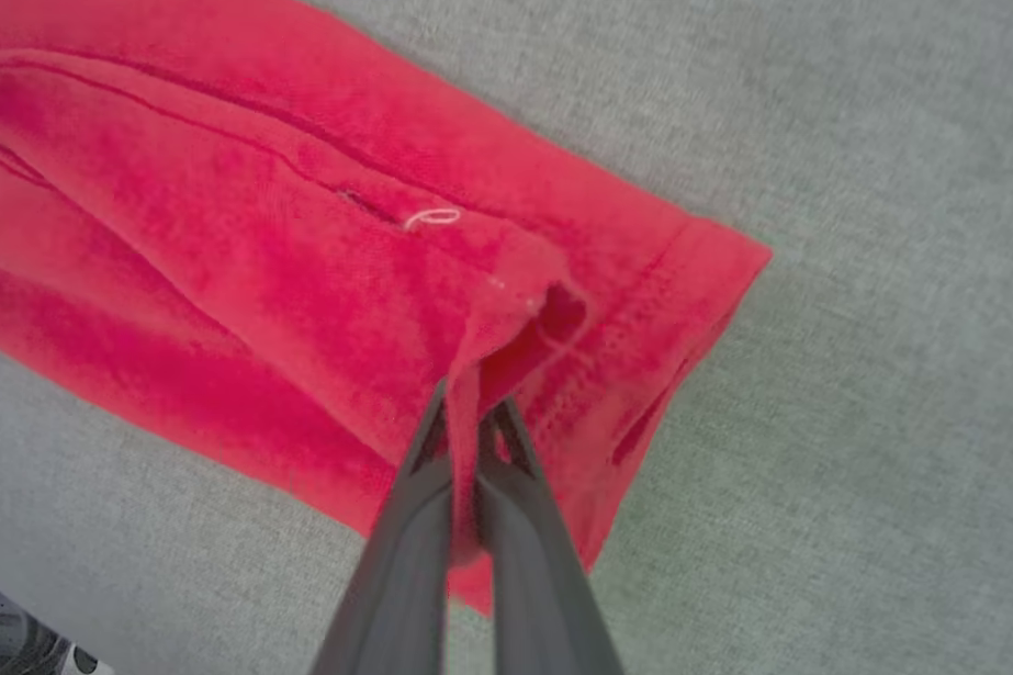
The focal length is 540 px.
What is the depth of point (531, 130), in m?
0.139
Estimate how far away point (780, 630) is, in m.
0.134
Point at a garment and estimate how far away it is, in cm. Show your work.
Pixel: (233, 222)
Edges: (98, 404), (309, 8)
Size in the image = √((309 − 98)² + (404 − 8)²) = 449 px
Real size ≈ 13.0 cm
Depth = focal length × real size ÷ size in the image = 540 × 13.0 ÷ 449 = 15.6 cm
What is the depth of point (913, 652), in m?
0.128
